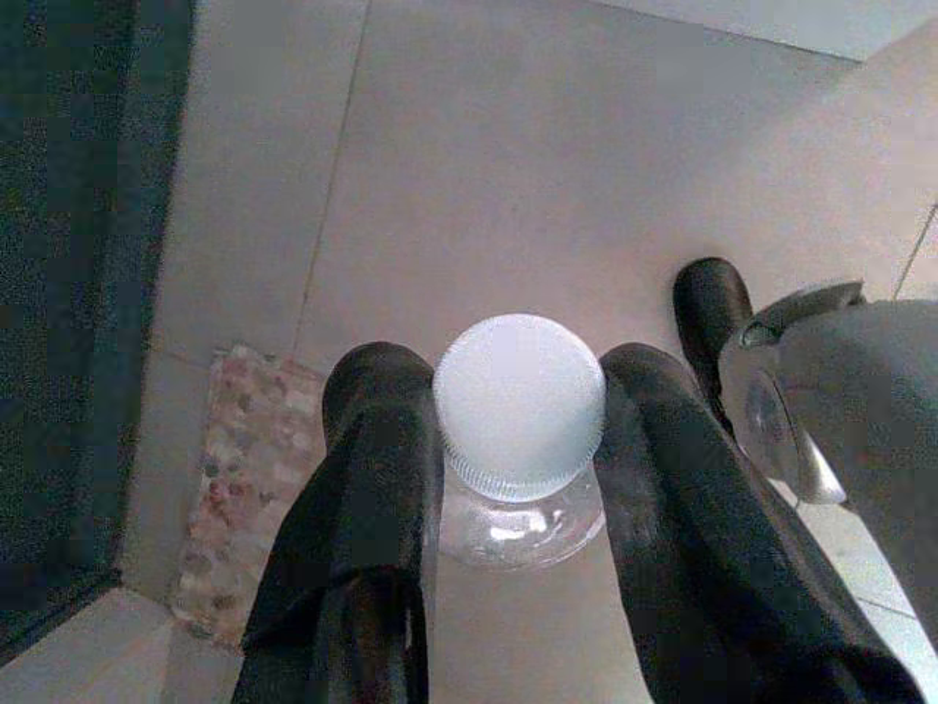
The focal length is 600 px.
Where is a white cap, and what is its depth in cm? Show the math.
Position in the image: (519, 385)
Edge pixels: (519, 314), (519, 500)
Span in pixels = 500 - 314 = 186 px
Actual span ≈ 2.8 cm
Depth = focal length · actual span / span in pixels = 600 · 2.8 / 186 = 9.0 cm
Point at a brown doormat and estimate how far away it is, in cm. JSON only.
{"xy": [266, 446], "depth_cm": 71.6}
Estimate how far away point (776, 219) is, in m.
0.567
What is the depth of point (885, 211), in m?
0.549
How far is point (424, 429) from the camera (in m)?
0.076
